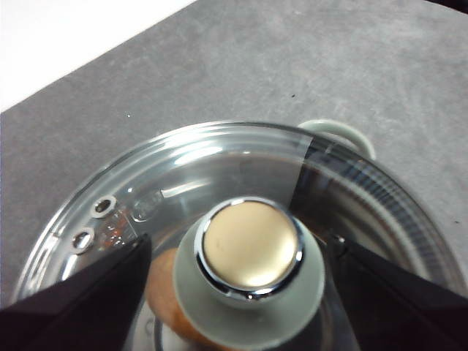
1. How far to the left or right of where the gripper is pointing is the lid @ x=156, y=190?
2.2 inches left
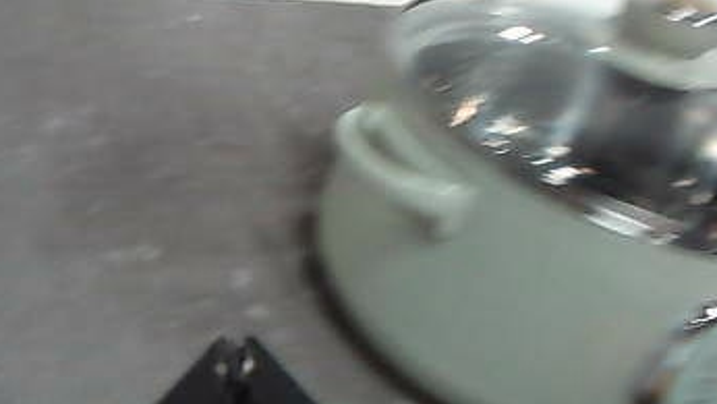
2. How far to the left or right of where the gripper is pointing is the lid @ x=626, y=114?
7.4 inches right
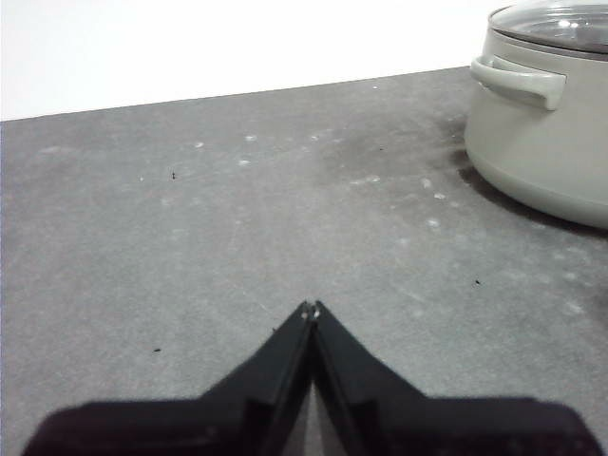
3. How far to the left or right of where the gripper is pointing is the pot @ x=537, y=123?
6.6 inches right
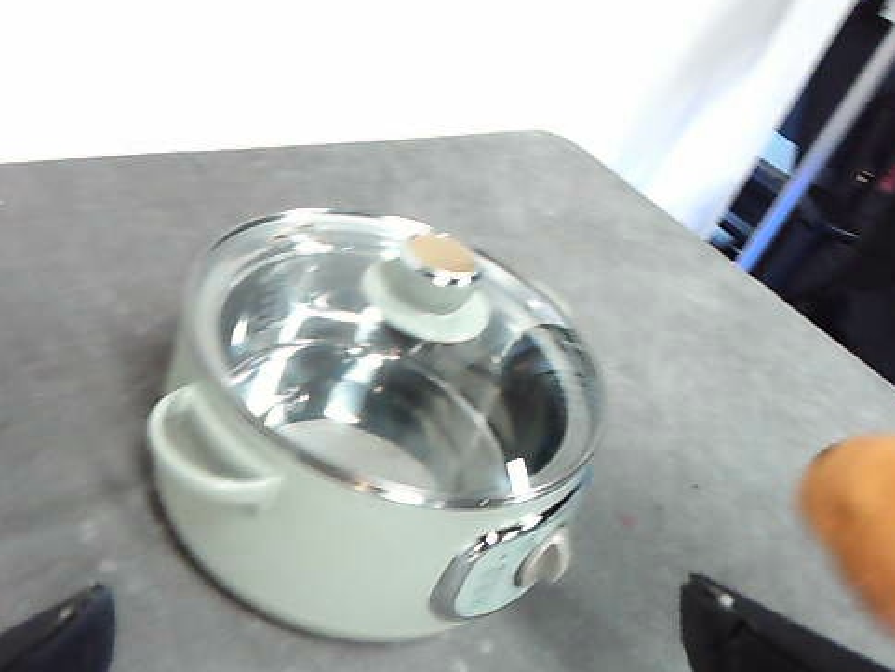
4. How far to the left or right of where the gripper is pointing is the lid @ x=367, y=388?
0.8 inches left
